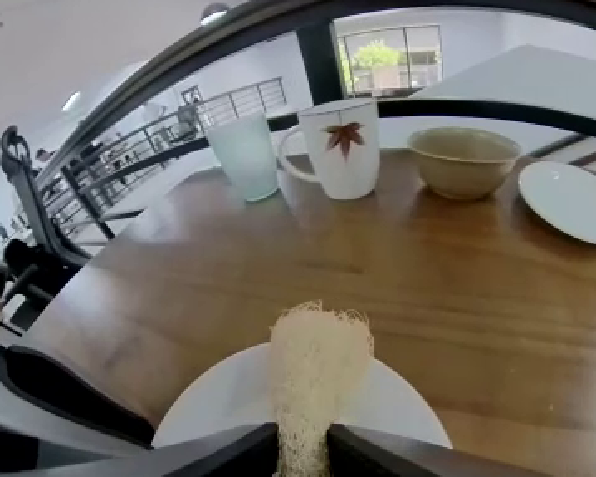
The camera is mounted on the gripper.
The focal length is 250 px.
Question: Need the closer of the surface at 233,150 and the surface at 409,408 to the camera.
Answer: The surface at 409,408.

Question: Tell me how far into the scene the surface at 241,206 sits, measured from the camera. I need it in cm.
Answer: About 33.8 cm.

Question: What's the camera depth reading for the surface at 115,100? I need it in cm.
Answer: About 62.0 cm.

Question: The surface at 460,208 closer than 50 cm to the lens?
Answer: Yep.

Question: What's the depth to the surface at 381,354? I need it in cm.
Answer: About 12.4 cm.

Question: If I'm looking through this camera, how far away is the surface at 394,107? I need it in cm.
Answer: About 41.2 cm.

